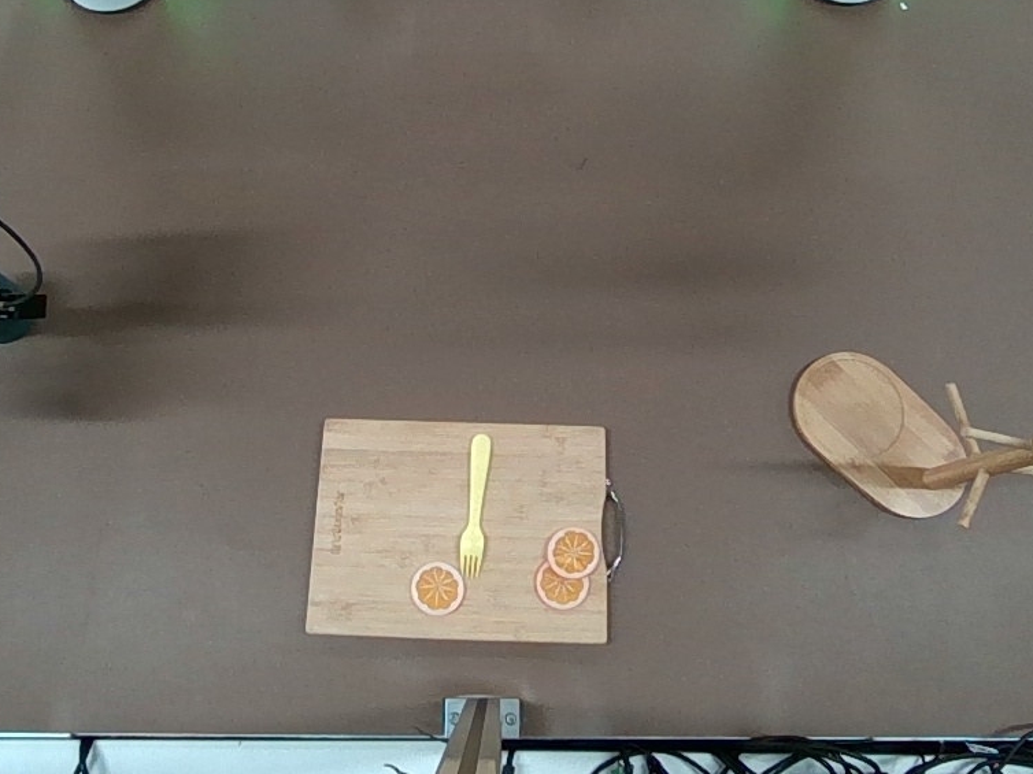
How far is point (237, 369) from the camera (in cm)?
110.7
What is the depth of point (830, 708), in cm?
95.8
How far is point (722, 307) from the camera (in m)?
1.120
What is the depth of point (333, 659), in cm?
98.5
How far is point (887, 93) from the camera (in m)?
1.222
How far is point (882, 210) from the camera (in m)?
1.164
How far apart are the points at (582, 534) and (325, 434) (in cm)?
32.0
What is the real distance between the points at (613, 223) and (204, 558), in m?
0.637
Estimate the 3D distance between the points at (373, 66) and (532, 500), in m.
0.629
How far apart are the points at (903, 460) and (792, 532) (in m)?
0.155
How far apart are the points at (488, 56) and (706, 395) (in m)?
0.541
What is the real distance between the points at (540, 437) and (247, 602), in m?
0.378
